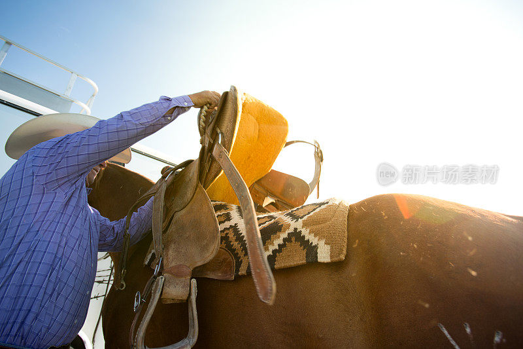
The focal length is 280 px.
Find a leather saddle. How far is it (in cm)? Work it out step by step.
Position in the image: (201, 221)
Endpoints: (140, 347), (265, 105)
Span in the image = sqrt((265 - 140)^2 + (347 - 105)^2) = 272 px
Real span ≈ 105.6 cm
Distance from the camera = focal length * real span / span in the image = 280 * 105.6 / 272 = 108.7 cm
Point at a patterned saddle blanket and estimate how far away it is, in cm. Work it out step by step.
Position in the image: (288, 234)
Endpoints: (220, 238), (346, 232)
Span in the image = sqrt((346 - 220)^2 + (238 - 232)^2) = 126 px
Real span ≈ 42.4 cm
Distance from the camera = focal length * real span / span in the image = 280 * 42.4 / 126 = 94.2 cm
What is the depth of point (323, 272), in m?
0.840
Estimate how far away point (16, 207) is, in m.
1.045
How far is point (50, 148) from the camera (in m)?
1.084
